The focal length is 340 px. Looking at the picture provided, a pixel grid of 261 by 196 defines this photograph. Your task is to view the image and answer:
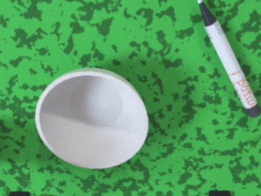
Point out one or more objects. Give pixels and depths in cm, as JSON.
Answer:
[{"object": "pen", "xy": [229, 60], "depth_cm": 25.9}, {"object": "bowl", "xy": [92, 118], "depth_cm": 29.5}]

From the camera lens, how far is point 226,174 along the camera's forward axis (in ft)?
1.057

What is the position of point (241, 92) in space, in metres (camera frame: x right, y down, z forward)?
(0.088, -0.004, 0.272)

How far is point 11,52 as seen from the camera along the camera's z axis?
0.273m

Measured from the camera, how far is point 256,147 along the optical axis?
12.09 inches

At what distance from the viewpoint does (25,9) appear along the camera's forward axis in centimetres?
25.6

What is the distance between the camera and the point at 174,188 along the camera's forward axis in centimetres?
33.3

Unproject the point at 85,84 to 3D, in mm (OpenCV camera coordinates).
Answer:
(-38, -11, 279)

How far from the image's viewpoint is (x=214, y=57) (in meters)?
0.269

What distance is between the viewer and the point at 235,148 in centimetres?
30.9

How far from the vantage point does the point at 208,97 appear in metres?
0.286
